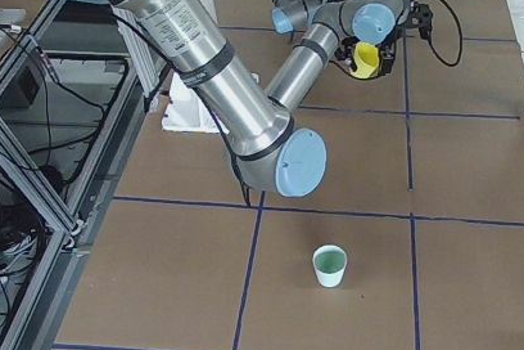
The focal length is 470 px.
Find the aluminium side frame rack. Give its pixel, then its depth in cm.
(13, 169), 175.9 cm
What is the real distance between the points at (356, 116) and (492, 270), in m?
0.62
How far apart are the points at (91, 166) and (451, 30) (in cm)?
175.4
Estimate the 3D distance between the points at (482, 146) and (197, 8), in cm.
97.9
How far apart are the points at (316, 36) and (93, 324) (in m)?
0.80
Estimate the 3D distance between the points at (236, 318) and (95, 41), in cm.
271.6
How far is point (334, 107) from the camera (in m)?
1.48
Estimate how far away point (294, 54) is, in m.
1.00
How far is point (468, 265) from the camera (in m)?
1.15
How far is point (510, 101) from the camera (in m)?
1.50
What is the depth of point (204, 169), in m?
1.33
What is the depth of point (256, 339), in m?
1.05
